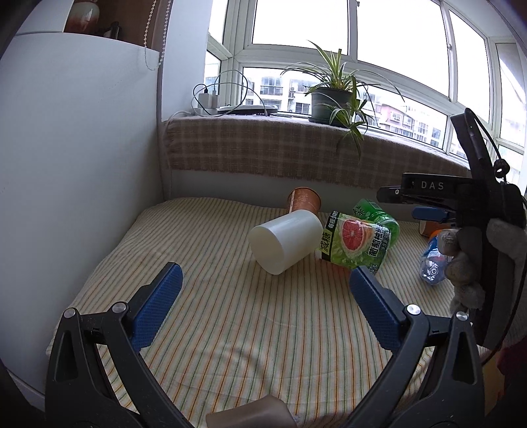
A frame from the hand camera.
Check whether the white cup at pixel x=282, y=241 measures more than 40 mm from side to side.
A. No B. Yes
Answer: B
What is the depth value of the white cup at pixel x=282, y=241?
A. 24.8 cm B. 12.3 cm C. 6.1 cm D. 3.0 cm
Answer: A
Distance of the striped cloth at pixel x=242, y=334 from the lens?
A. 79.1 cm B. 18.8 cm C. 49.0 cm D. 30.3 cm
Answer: B
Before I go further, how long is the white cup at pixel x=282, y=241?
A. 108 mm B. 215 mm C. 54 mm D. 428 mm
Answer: A
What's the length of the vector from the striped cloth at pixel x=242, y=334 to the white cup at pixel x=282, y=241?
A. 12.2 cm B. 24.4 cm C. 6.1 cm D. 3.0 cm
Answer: A
